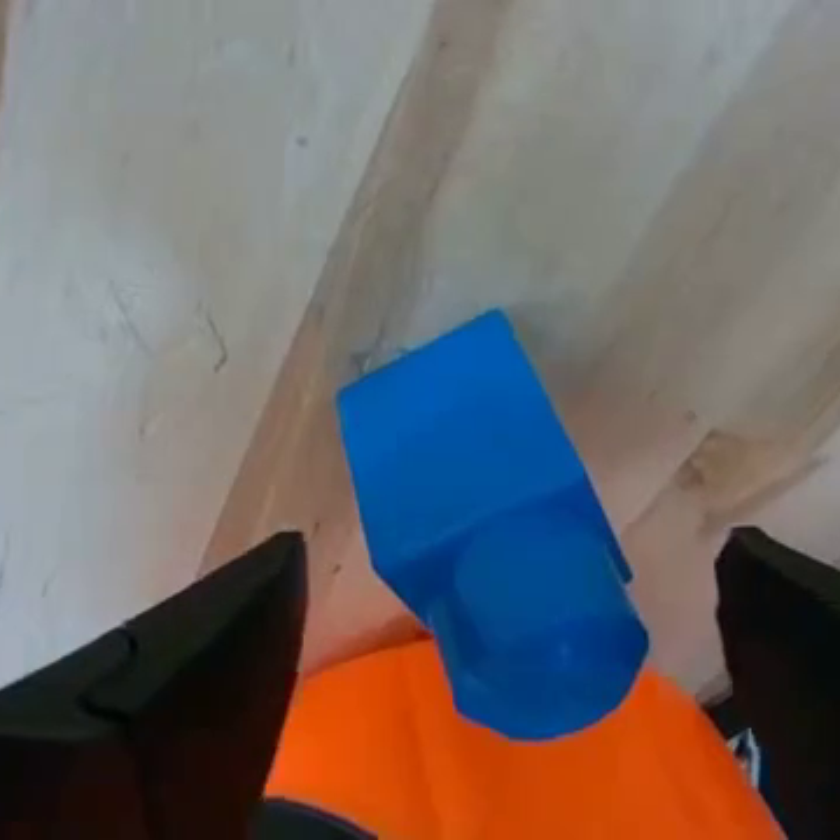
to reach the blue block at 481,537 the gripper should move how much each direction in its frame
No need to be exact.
left by 0 cm, up by 1 cm, back by 1 cm
